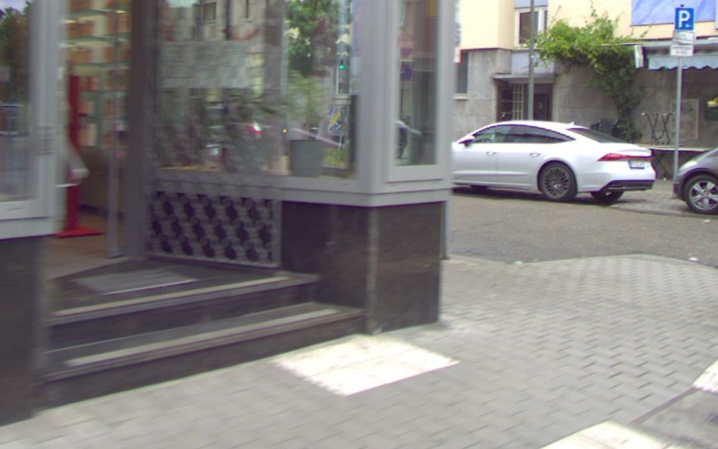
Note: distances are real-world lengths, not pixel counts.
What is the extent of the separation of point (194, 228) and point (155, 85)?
96 centimetres

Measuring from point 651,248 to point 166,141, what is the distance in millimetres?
6452

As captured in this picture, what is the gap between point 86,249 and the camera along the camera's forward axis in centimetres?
600

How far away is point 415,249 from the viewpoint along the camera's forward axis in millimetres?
9652

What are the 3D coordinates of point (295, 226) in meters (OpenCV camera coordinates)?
(-0.41, 0.01, 5.07)

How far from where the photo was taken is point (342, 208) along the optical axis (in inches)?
194

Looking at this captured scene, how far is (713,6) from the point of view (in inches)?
716

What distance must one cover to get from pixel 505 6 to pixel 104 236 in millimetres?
18319

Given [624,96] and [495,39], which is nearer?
[624,96]

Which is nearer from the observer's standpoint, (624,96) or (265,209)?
(265,209)

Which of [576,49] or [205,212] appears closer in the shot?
[205,212]

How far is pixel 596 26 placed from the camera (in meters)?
20.0

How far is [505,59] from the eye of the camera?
2256 centimetres

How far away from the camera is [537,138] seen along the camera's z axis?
14.8 metres

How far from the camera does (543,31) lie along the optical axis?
19976 millimetres

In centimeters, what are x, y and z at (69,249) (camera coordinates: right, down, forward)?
(-215, 18, 582)

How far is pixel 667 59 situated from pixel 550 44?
2784 mm

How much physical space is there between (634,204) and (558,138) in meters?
1.71

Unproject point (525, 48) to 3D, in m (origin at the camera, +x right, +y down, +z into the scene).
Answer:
(4.66, -4.78, 22.67)

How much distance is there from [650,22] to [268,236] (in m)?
16.6

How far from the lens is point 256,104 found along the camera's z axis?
219 inches

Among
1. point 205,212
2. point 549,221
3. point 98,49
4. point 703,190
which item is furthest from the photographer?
point 703,190

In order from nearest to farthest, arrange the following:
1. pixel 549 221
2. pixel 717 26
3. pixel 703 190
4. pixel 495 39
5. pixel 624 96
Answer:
pixel 549 221, pixel 703 190, pixel 717 26, pixel 624 96, pixel 495 39
